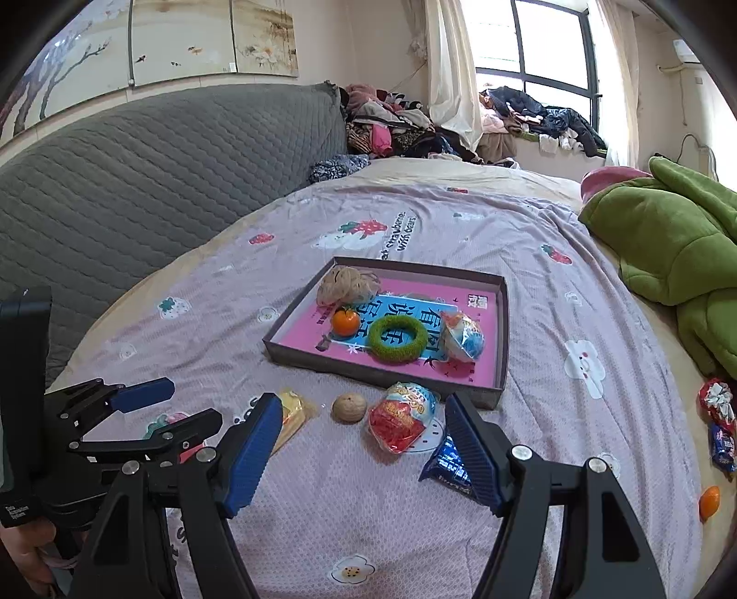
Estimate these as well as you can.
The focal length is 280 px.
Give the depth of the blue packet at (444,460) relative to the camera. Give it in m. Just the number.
0.216
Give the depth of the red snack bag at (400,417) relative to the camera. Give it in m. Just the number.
0.232
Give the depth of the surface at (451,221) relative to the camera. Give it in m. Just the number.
0.639
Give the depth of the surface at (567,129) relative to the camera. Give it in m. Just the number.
1.648
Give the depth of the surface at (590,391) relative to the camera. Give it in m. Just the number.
0.255
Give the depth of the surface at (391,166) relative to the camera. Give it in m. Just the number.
1.323
